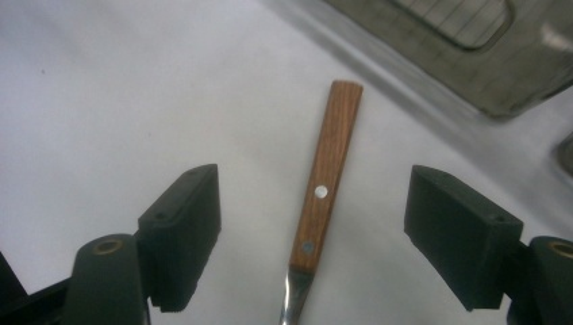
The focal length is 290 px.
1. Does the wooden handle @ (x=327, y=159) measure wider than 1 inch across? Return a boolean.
false
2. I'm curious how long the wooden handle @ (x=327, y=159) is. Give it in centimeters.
10 centimeters
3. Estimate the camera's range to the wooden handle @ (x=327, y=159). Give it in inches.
6 inches
